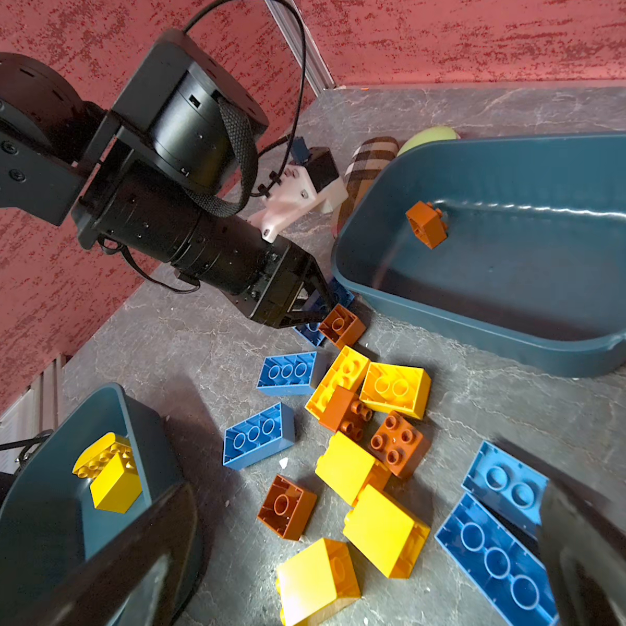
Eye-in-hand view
Prompt: Which is horizontally closer to the image's left edge, the yellow brick seen at 383,529 or the blue brick seen at 504,570?
Options: the blue brick | the yellow brick
Response: the yellow brick

Prompt: To slide the yellow brick seen at 383,529 horizontally in the image until it touches the blue lego seen at 504,483, which way does the yellow brick seen at 383,529 move, left or right?
Options: right | left
Response: right

Prompt: Should a person facing the camera turn left to look at the blue lego seen at 504,483?
Options: no | yes
Response: yes

